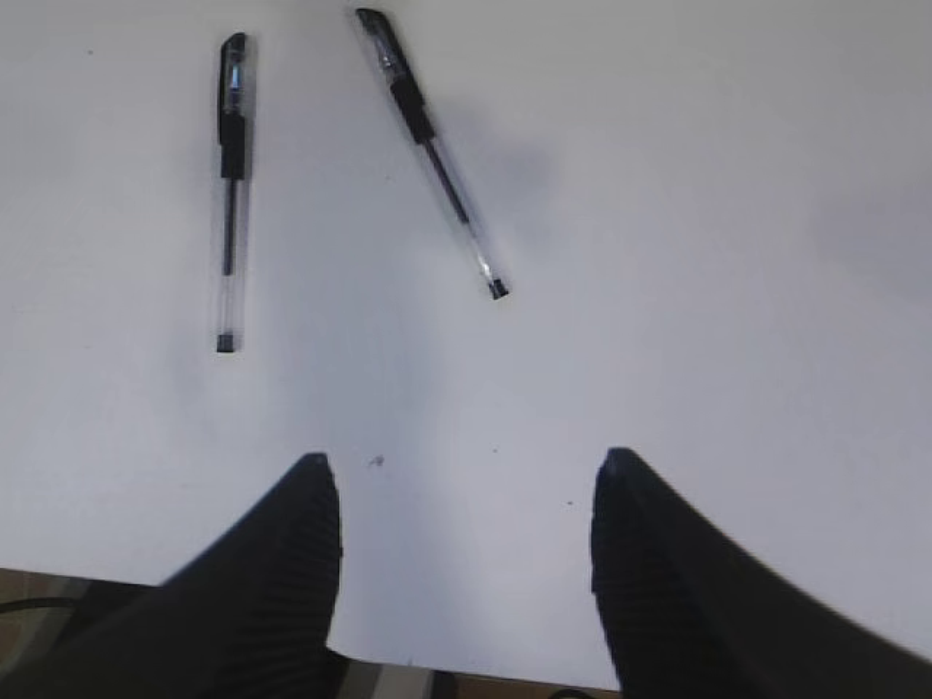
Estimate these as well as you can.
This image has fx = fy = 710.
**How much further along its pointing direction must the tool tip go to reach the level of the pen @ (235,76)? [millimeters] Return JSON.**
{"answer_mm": 259}

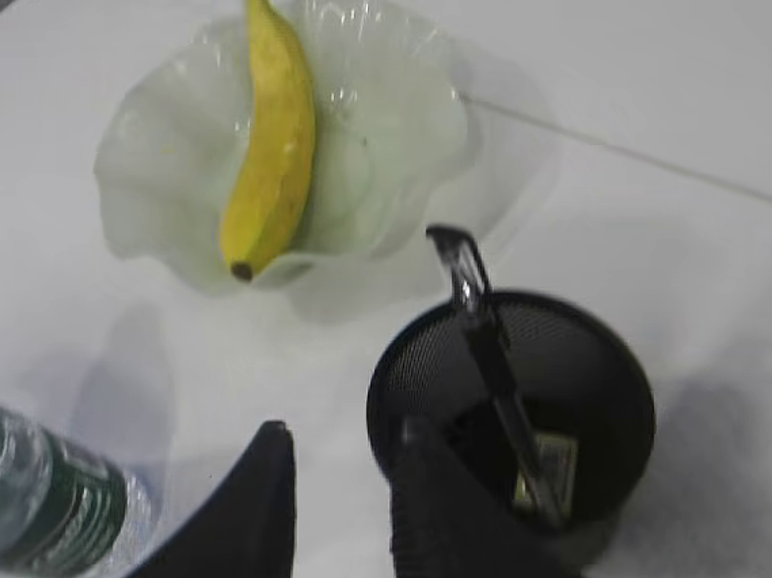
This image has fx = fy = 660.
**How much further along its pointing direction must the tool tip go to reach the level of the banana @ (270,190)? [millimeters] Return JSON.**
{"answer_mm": 251}

